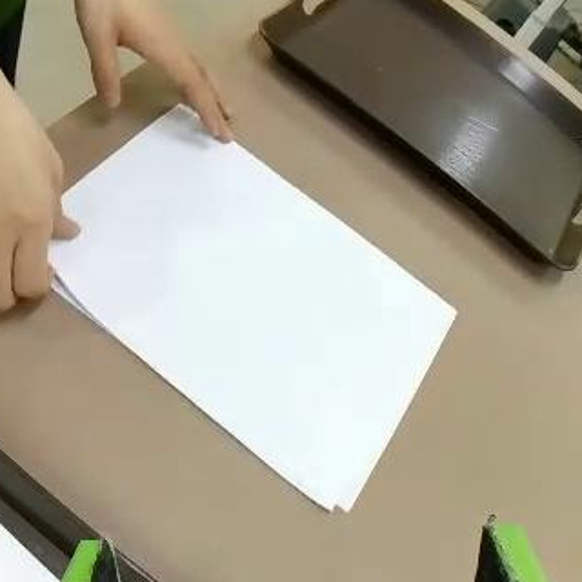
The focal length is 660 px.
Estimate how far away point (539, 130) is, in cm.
71.2
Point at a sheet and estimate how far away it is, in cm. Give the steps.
Location: (284, 324)
Edge pixels: (90, 175), (400, 418)
Size in the image = √((400 − 90)² + (418 − 175)²) = 394 px
Real size ≈ 30.2 cm
Distance from the camera = focal length × real size / size in the image = 660 × 30.2 / 394 = 50.6 cm
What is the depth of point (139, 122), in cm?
52.4
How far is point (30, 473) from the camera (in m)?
0.384
